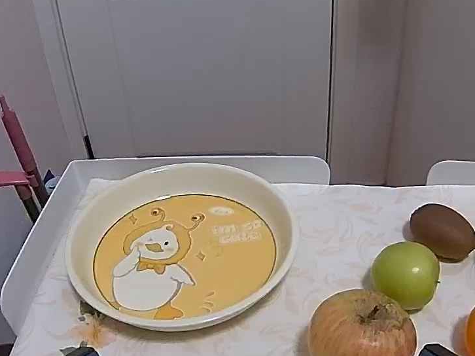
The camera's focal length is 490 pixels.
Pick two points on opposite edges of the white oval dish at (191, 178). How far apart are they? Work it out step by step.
Physical size ≈ 19.8 cm
Opposite edges: (66, 259), (297, 234)
Size in pixels = √((297 − 66)² + (259 − 234)²) = 232 px
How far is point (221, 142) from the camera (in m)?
1.49
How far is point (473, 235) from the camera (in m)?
0.41
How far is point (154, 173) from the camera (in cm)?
47.8
